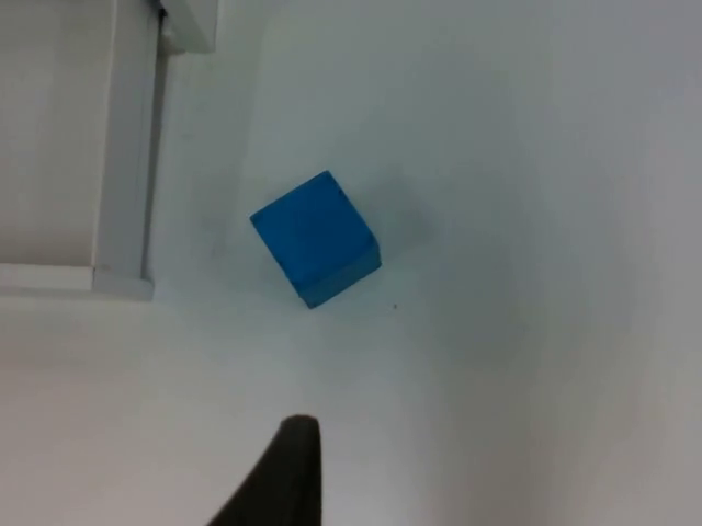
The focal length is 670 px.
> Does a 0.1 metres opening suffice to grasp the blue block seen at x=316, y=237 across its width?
yes
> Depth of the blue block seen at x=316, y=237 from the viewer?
The blue block seen at x=316, y=237 has a depth from the camera of 339 millimetres.
